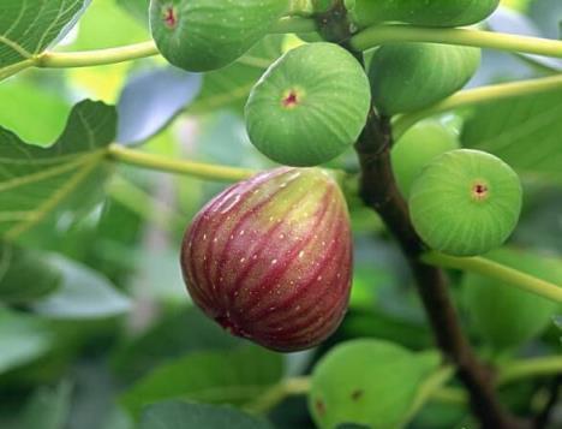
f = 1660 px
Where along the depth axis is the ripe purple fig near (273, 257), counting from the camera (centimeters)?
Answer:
43.4
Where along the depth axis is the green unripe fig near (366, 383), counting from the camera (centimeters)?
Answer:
52.2
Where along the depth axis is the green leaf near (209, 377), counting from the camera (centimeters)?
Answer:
59.7
